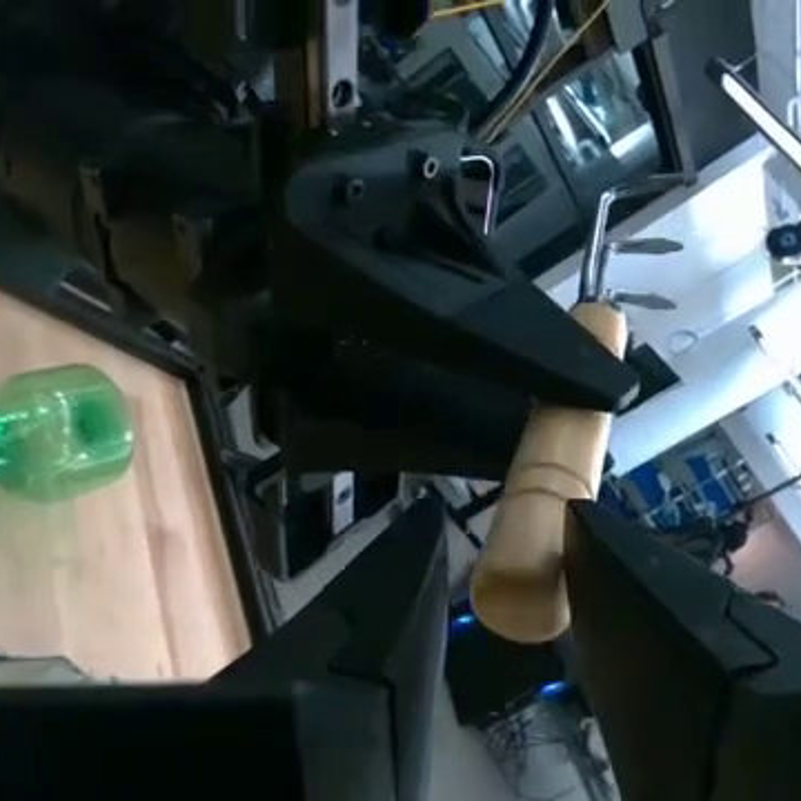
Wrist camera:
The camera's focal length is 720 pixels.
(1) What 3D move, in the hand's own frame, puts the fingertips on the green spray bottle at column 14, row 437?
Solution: Left 11.0 in; down 4.7 in; forward 12.2 in
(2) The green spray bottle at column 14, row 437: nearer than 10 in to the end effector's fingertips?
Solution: Nope
